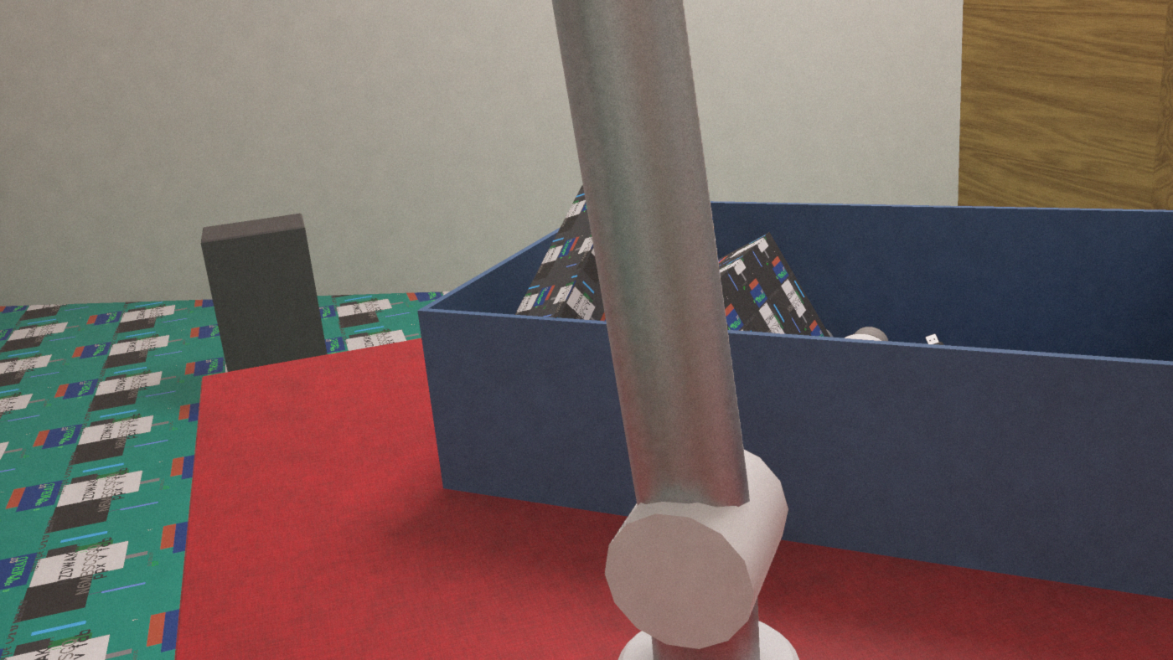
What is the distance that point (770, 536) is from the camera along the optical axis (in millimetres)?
635

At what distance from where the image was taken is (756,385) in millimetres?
832

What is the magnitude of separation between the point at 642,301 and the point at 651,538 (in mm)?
133

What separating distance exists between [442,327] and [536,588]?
23.8cm

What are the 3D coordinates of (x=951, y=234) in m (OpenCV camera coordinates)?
(0.369, -0.097, 1.122)

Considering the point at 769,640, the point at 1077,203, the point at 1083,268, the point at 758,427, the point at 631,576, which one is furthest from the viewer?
the point at 1077,203

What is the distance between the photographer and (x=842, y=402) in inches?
31.76

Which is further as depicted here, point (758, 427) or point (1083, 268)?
point (1083, 268)

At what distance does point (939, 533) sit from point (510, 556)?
32.7 centimetres

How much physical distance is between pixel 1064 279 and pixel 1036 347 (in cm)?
7.7

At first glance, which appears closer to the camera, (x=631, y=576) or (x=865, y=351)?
(x=631, y=576)

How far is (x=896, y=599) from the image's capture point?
30.72 inches

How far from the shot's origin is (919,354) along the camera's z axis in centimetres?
77.0

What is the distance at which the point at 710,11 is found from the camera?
11.785 ft

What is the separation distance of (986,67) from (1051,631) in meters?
1.866

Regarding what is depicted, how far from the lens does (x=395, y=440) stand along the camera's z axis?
3.636 feet

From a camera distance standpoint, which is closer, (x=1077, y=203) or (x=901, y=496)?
(x=901, y=496)

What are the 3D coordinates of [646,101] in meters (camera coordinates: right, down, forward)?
(0.029, -0.112, 0.542)

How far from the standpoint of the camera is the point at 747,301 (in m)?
0.969

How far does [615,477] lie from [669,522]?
0.319 meters

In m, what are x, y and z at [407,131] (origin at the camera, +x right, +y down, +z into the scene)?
(-0.629, -0.699, 3.897)

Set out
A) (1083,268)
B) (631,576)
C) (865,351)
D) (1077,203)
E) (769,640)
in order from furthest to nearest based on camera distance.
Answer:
(1077,203) → (1083,268) → (865,351) → (769,640) → (631,576)

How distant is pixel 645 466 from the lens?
61.2cm
